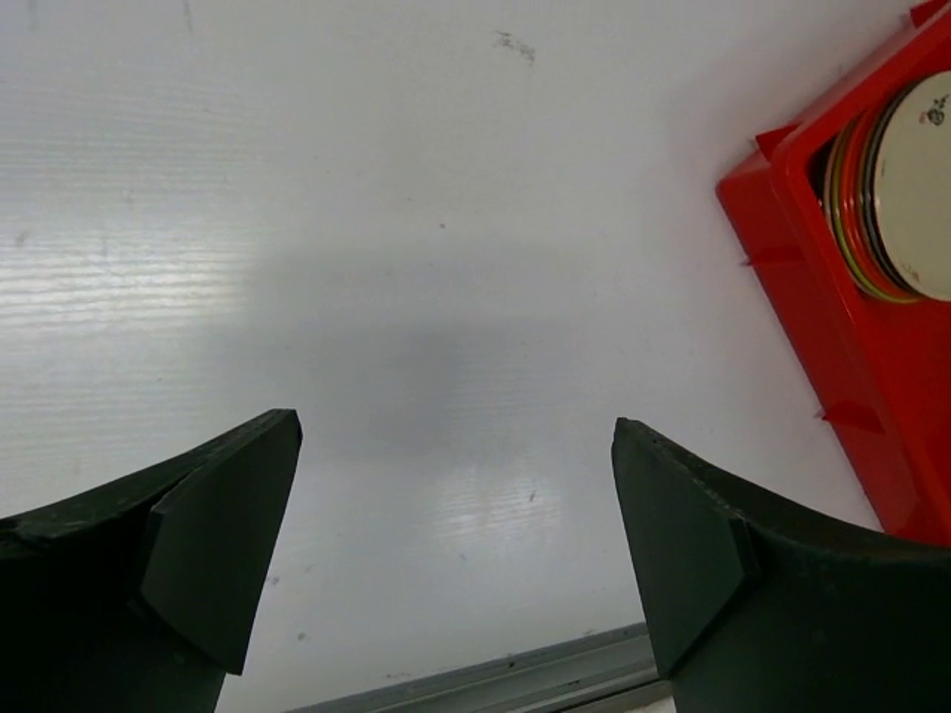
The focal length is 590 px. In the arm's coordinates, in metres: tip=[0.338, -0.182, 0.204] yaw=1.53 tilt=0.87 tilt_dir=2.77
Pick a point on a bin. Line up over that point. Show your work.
Bin: at (832, 342)
Going straight down, the gripper lands at: (344, 366)
Gap right in the image ≈ 0.314 m
Gap up in the image ≈ 0.013 m
Image right, in the arm's axes = (cos(yaw), sin(yaw)) = (cos(1.53), sin(1.53)) = (0.041, 0.999)
Image up, in the arm's axes = (-sin(yaw), cos(yaw)) = (-0.999, 0.041)
Move = gap right * image right + gap up * image up = 0.314 * (0.041, 0.999) + 0.013 * (-0.999, 0.041) = (0.000, 0.314) m
Goal = tip + move = (0.338, -0.182) + (0.000, 0.314) = (0.338, 0.132) m
Length of the move = sqrt(0.000^2 + 0.314^2) = 0.314 m
Lined up to begin with (within 0.02 m)? 0.314 >= 0.02, so no
